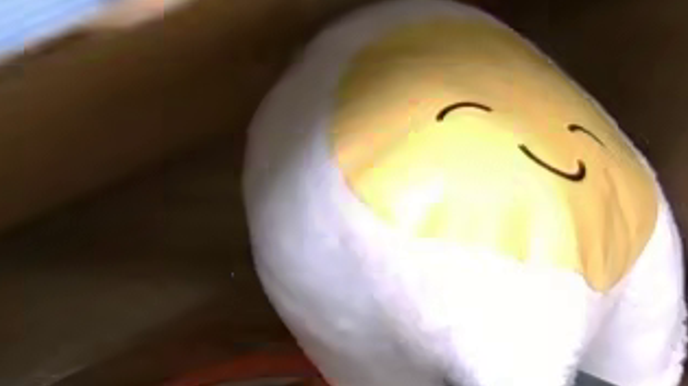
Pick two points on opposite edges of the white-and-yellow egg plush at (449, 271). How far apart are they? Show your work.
Actual span ≈ 5.0 cm
Opposite edges: (330, 383), (610, 120)
Span in the image = √((610 − 330)² + (383 − 120)²) = 384 px
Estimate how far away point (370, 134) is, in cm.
9.9
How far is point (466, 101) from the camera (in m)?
0.101
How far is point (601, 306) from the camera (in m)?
0.096
